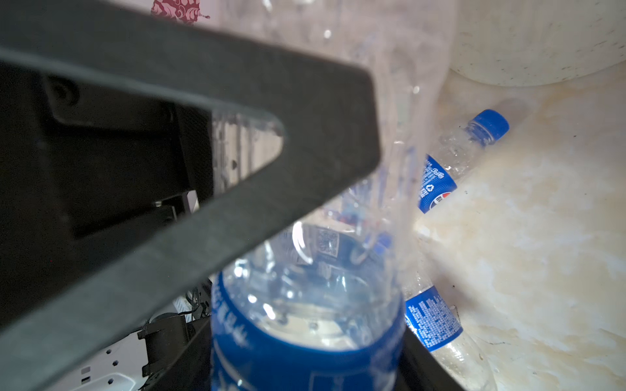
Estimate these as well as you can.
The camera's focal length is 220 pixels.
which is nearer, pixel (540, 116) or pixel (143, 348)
pixel (540, 116)

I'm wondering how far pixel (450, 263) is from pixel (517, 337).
7.6 cm

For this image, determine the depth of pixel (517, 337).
21.0 cm

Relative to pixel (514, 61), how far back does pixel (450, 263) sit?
5.0 cm

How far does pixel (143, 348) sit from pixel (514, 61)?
55.2 cm

